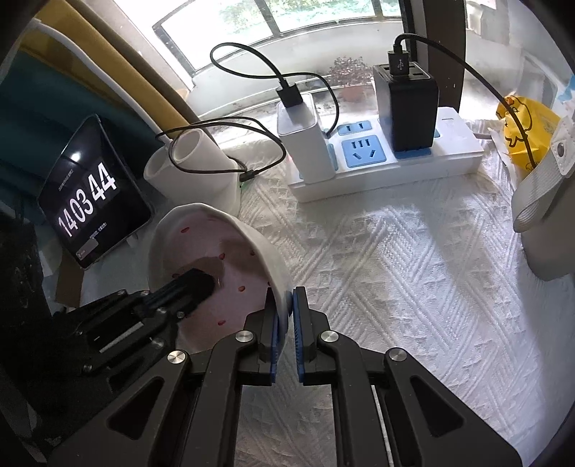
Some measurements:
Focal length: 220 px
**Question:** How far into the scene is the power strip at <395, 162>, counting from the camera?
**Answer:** 15 cm

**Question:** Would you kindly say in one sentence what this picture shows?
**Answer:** The picture shows a black gripper grasping a pale dish-like item over a white textured surface, with a power strip and two plugged-in chargers behind it.

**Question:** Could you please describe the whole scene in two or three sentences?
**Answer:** A black gripper holds a pale, round, dish-like item with red marks on its inside above a white textured surface. Behind it, a white power strip with blue sockets has a white charger and a black charger plugged in, each with a black cable. A white cup-like object and a dark panel with white lettering are on the left, and a window is at the back.

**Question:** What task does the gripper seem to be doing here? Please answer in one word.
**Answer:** Holding

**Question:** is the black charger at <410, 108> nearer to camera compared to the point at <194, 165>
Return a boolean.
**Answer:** True

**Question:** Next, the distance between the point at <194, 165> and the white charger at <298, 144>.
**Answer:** 11 cm

